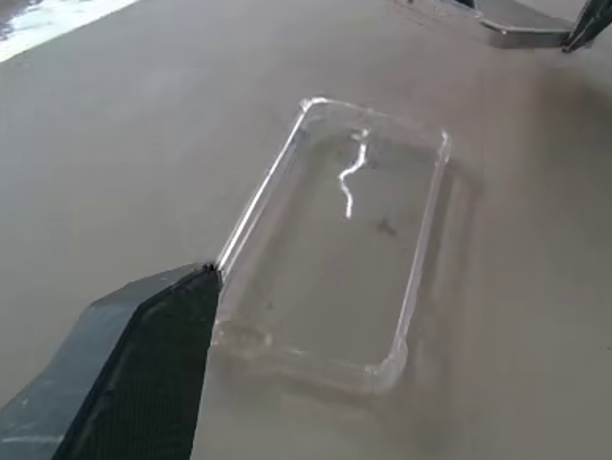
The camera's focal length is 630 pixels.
What distance separates the point at 429,370 from the point at 411,288? Measure in m.
Answer:
0.028 metres
Give me the depth of the point at 318,296. Measure in m.
Answer:
0.175 metres
Tell me the distance between the camera and the point at 0,49. Measure in m.
Answer:
0.249 metres
